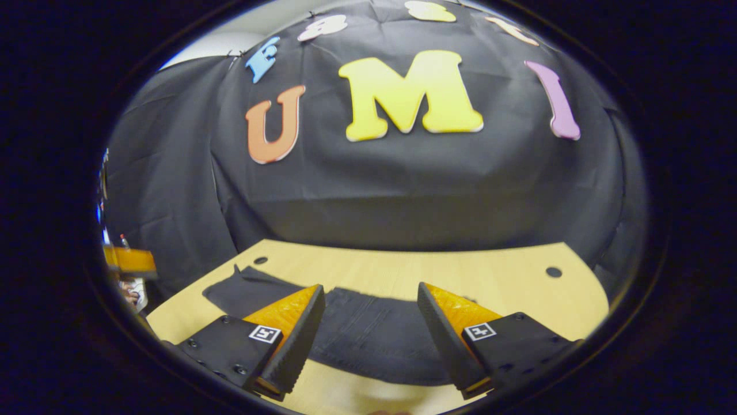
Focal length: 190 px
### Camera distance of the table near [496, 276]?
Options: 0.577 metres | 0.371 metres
0.371 metres

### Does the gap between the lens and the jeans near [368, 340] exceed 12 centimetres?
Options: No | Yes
Yes

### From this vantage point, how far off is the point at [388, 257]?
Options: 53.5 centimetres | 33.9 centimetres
53.5 centimetres

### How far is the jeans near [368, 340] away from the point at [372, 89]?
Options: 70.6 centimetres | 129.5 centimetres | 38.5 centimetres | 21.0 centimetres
70.6 centimetres

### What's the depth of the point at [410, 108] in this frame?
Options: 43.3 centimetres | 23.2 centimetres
43.3 centimetres

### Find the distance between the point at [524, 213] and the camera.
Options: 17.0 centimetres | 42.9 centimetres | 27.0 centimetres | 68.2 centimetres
42.9 centimetres

